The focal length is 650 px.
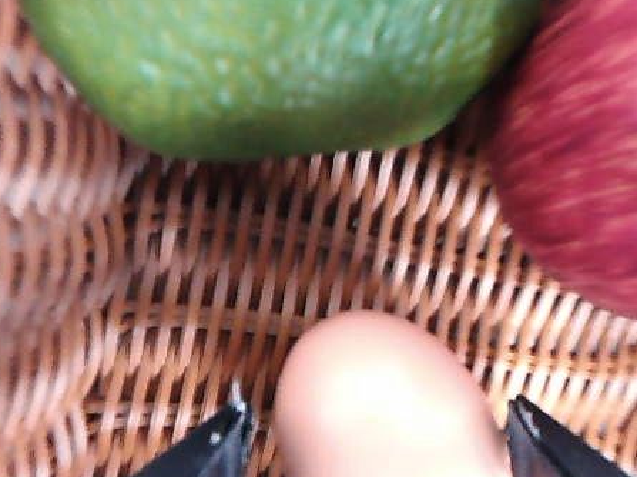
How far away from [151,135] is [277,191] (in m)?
0.05

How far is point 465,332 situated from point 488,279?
1.4 cm

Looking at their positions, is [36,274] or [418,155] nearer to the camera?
[36,274]

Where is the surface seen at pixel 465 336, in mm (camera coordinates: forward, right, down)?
(153, 35, 24)

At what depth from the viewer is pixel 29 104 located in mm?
116

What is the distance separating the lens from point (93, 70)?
97mm

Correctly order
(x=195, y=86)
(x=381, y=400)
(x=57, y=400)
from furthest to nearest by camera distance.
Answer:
(x=57, y=400), (x=381, y=400), (x=195, y=86)

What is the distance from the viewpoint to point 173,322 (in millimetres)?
148

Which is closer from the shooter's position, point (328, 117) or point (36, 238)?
point (328, 117)

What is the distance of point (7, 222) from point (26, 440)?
0.150 feet

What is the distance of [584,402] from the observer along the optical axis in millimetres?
157

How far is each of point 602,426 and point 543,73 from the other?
101 millimetres

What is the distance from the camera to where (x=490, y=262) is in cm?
15.1

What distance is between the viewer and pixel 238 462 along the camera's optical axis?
112mm

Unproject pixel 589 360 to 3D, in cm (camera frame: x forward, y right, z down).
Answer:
(15.6, 6.8, 3.1)

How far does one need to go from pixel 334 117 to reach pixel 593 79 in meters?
0.04

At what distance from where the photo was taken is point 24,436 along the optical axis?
0.436ft

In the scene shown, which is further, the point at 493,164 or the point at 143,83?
the point at 493,164

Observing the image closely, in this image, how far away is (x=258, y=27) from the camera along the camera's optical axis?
90mm

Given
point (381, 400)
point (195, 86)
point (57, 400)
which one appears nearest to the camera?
point (195, 86)

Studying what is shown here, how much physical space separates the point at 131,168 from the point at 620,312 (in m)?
0.10

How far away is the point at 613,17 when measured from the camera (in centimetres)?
8.9

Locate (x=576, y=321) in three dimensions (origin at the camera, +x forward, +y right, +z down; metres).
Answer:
(0.154, 0.064, 0.020)
